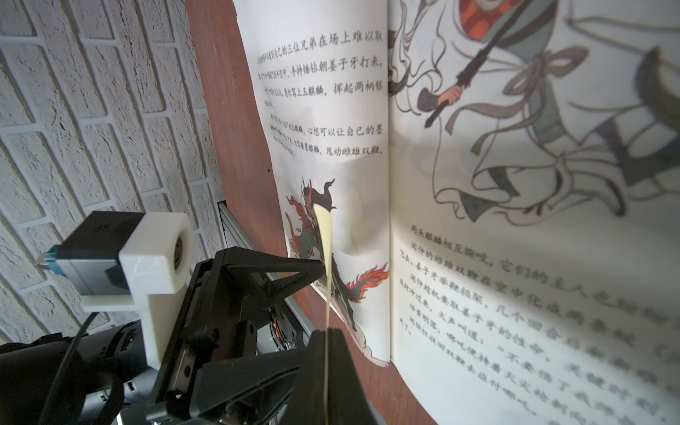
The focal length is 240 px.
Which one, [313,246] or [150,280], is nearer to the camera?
[150,280]

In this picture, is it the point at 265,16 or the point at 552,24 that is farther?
the point at 265,16

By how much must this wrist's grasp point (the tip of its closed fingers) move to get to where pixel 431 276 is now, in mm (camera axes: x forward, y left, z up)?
(25, -50, 19)

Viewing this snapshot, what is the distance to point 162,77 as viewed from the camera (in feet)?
1.58

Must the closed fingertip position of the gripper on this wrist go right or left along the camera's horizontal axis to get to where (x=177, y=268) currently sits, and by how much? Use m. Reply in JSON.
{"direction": "left", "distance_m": 0.086}

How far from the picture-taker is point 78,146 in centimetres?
44.0

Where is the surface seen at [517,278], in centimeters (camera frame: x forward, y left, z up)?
(8.8, -6.9, -2.4)

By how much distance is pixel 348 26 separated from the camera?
93mm

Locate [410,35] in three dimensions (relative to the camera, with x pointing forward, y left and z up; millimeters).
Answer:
(91, -31, 62)

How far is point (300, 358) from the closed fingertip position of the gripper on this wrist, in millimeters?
78

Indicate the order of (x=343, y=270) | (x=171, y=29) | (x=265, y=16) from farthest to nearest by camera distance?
1. (x=171, y=29)
2. (x=343, y=270)
3. (x=265, y=16)

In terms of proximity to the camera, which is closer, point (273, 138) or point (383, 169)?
point (383, 169)

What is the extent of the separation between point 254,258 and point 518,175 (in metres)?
0.19

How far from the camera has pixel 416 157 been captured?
0.345 feet

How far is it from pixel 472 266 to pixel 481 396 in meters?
0.06

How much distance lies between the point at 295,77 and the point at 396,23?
0.158 feet

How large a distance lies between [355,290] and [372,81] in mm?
117

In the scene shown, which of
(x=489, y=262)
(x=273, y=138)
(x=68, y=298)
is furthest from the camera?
(x=68, y=298)

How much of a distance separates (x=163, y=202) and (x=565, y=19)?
667 mm

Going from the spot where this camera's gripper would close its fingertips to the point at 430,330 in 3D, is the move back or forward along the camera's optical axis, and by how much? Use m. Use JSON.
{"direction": "forward", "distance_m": 0.035}

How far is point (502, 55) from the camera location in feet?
0.24

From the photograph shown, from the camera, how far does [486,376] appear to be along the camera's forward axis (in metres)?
0.11

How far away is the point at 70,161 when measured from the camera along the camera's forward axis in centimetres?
44.0

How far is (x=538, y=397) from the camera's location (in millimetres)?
93

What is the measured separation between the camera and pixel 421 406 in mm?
159

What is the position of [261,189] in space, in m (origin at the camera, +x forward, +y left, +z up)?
(0.312, 0.089, 0.024)

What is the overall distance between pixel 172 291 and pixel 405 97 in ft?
0.48
